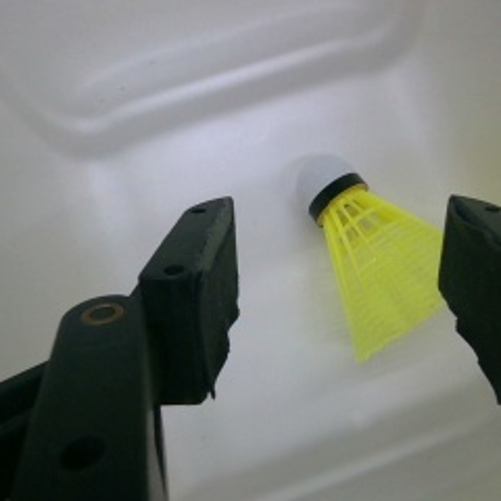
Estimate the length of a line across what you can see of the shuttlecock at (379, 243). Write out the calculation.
True span ≈ 4.1 cm
Opposite edges: (333, 260), (432, 226)
Span in pixels = √((432 - 333)² + (260 - 226)²) = 105 px
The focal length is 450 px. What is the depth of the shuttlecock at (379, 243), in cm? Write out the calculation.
Distance from the camera = focal length · true span / span in pixels = 450 · 4.1 / 105 = 17.6 cm
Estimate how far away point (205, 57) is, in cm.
21.0
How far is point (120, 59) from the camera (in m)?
0.207
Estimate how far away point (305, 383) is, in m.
0.200
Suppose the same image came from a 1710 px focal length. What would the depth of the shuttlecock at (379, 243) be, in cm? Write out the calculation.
Distance from the camera = focal length · true span / span in pixels = 1710 · 4.1 / 105 = 66.8 cm
